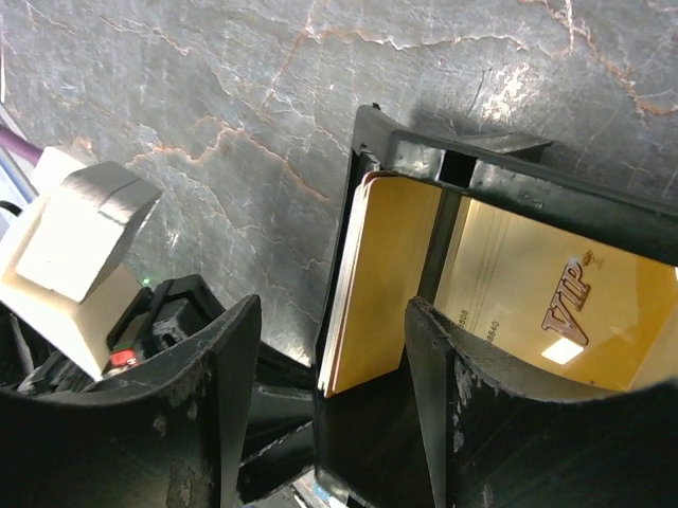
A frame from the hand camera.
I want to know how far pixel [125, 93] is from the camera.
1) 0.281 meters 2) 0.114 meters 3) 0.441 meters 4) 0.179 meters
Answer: 1
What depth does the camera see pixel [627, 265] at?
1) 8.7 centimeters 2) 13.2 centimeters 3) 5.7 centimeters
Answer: 2
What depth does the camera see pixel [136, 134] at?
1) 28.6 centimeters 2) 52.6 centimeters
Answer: 1
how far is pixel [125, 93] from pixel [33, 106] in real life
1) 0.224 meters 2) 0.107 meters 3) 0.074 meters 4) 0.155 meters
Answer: 4
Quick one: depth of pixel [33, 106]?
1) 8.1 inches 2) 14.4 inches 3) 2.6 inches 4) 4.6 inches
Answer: 2
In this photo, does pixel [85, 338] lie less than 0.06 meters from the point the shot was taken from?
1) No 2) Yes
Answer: 1
